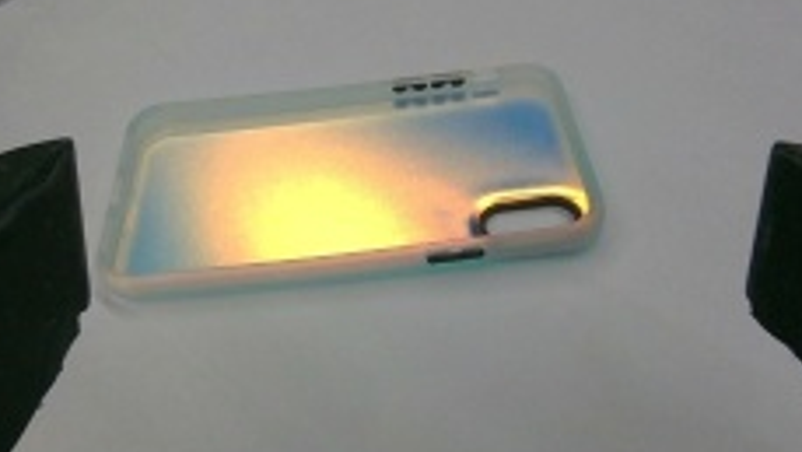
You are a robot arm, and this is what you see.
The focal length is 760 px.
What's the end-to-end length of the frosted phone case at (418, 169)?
15.0 cm
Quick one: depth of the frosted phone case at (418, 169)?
24.3 cm
